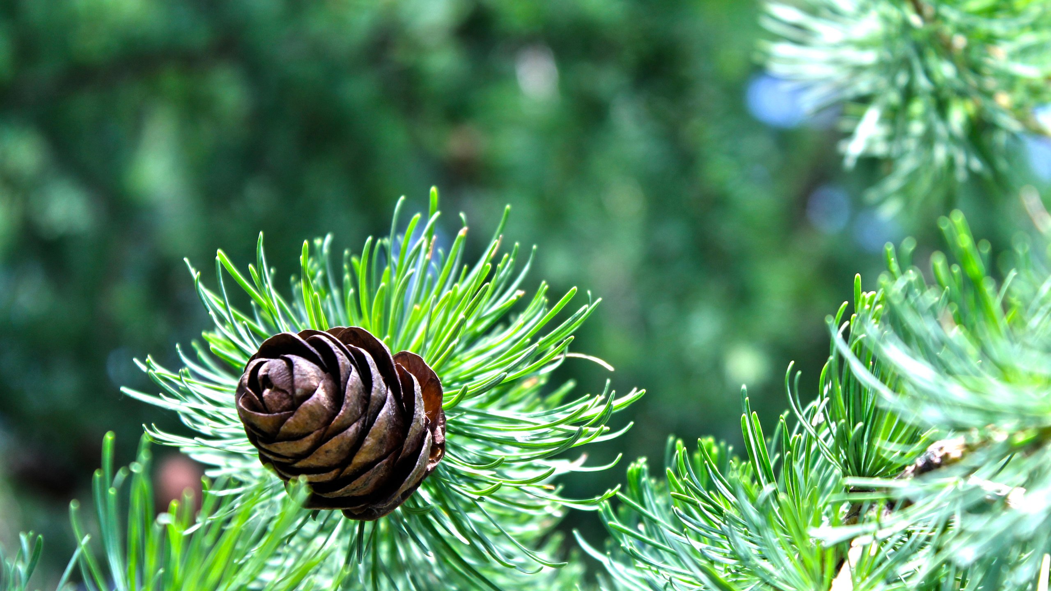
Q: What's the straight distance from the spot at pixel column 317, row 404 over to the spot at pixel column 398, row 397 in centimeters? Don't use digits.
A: one centimetre
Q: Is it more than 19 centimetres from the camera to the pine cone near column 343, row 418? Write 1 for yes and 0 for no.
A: 0
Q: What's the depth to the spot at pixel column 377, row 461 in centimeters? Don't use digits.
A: twelve centimetres
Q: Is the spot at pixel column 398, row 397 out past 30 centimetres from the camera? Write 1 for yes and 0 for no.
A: 0
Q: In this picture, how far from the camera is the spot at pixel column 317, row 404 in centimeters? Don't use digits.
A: eleven centimetres
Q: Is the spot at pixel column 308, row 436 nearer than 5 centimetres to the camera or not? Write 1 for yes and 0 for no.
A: 0
